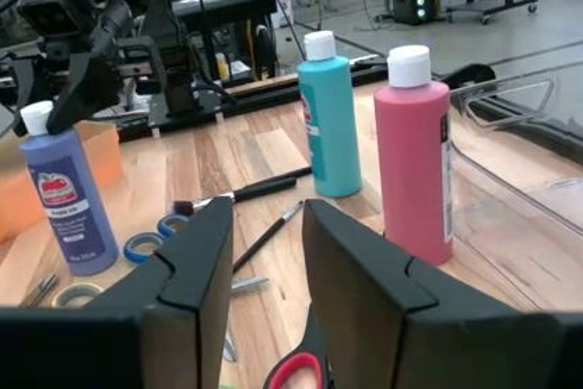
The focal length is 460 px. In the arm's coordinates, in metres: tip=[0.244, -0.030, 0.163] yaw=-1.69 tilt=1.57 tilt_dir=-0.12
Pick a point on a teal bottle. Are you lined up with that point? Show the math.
Teal bottle: pixel (332, 116)
Going straight down, the gripper lands: below the image
Offset right in the image ≈ 0.073 m
Offset up in the image ≈ 0.311 m
Image right, in the arm's axes = (cos(yaw), sin(yaw)) = (cos(-1.69), sin(-1.69)) = (-0.119, -0.993)
Image up, in the arm's axes = (-sin(yaw), cos(yaw)) = (0.993, -0.119)
Move = offset right × image right + offset up × image up = 0.073 × (-0.119, -0.993) + 0.311 × (0.993, -0.119) = (0.300, -0.109) m
New position = tip + move = (0.244, -0.030) + (0.300, -0.109) = (0.544, -0.139) m
Distance to move = √(0.300² + (-0.109)²) = 0.319 m
Lined up (within 0.02 m)? 0.319 ≥ 0.02, so no
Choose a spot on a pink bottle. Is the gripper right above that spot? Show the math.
Pink bottle: pixel (411, 156)
Going straight down, the gripper lands: below the image
Offset right in the image ≈ 0.101 m
Offset up in the image ≈ 0.189 m
Image right, in the arm's axes = (cos(yaw), sin(yaw)) = (cos(-1.69), sin(-1.69)) = (-0.119, -0.993)
Image up, in the arm's axes = (-sin(yaw), cos(yaw)) = (0.993, -0.119)
Move = offset right × image right + offset up × image up = 0.101 × (-0.119, -0.993) + 0.189 × (0.993, -0.119) = (0.176, -0.123) m
New position = tip + move = (0.244, -0.030) + (0.176, -0.123) = (0.420, -0.153) m
Distance to move = √(0.176² + (-0.123)²) = 0.215 m
Lined up (within 0.02 m)? 0.215 ≥ 0.02, so no
